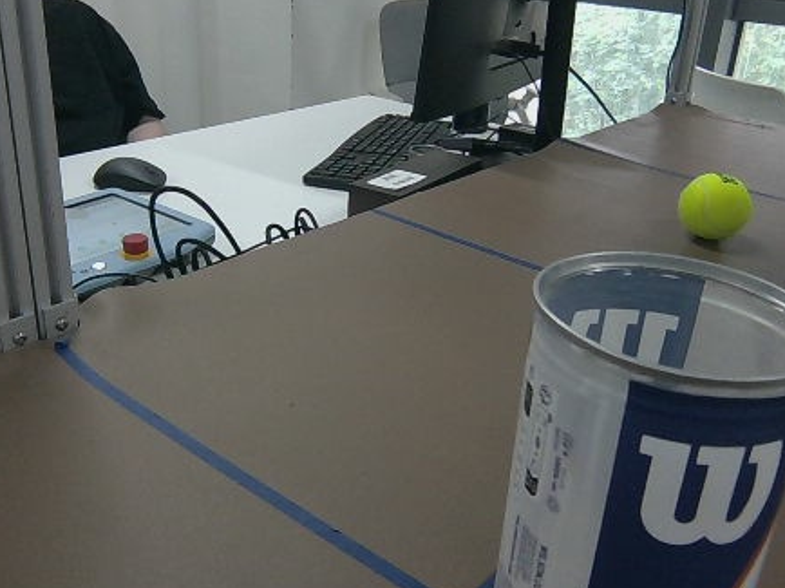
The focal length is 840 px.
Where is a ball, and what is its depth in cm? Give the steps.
Location: (715, 207)
Endpoints: (700, 175), (730, 235)
Apparent span = √((730 - 700)² + (235 - 175)²) = 67 px
True span ≈ 6.7 cm
Depth = focal length · true span / apparent span = 840 · 6.7 / 67 = 84.0 cm
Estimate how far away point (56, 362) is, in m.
0.589
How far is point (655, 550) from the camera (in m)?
0.216
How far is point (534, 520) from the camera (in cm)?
23.9
